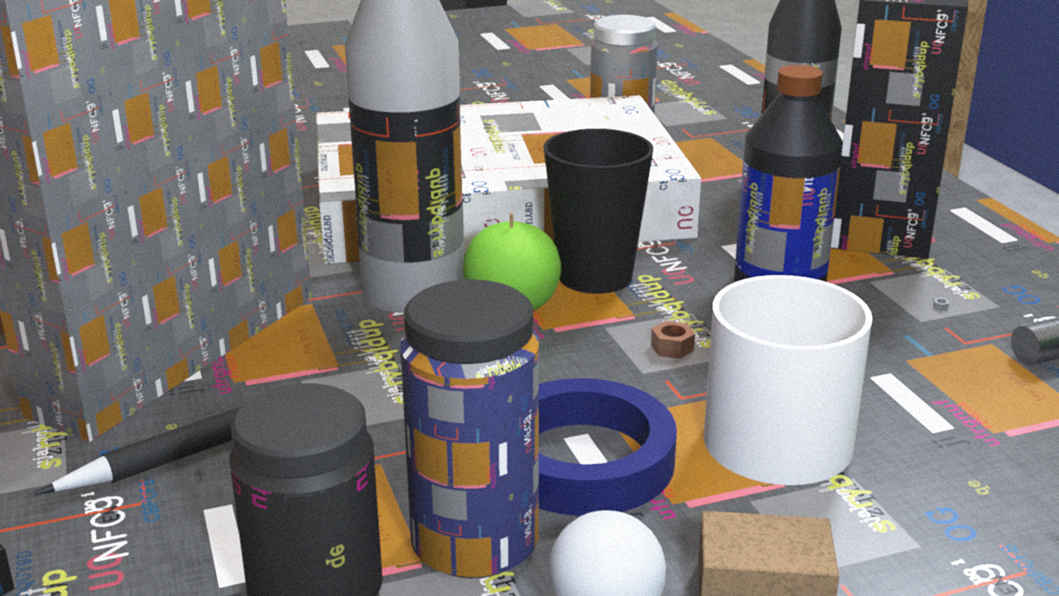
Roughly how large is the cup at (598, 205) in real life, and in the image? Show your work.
True size: about 12.3 cm
Opposite edges: (598, 128), (598, 293)
Apparent size = 293 - 128 = 165 px
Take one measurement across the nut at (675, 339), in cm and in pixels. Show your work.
True size: about 2.9 cm
Opposite edges: (651, 337), (694, 342)
Apparent size = sqrt((694 - 651)^2 + (342 - 337)^2) = 43 px
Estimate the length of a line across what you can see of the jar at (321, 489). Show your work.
True size: about 6.6 cm
Opposite edges: (234, 496), (376, 486)
Apparent size = sqrt((376 - 234)^2 + (496 - 486)^2) = 142 px
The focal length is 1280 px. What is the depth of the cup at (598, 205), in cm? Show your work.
Distance from the camera = focal length * true size / apparent size = 1280 * 12.3 / 165 = 95.4 cm
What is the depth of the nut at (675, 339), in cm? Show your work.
Distance from the camera = focal length * true size / apparent size = 1280 * 2.9 / 43 = 86.3 cm
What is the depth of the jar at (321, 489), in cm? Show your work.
Distance from the camera = focal length * true size / apparent size = 1280 * 6.6 / 142 = 59.5 cm
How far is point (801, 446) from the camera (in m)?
0.72
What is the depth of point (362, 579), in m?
0.62
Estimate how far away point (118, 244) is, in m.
0.75
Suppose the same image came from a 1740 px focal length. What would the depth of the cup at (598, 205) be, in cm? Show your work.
Distance from the camera = focal length * true size / apparent size = 1740 * 12.3 / 165 = 129.7 cm
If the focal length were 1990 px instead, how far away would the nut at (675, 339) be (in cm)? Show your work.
Distance from the camera = focal length * true size / apparent size = 1990 * 2.9 / 43 = 134.2 cm
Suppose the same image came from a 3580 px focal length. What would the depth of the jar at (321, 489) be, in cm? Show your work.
Distance from the camera = focal length * true size / apparent size = 3580 * 6.6 / 142 = 166.4 cm
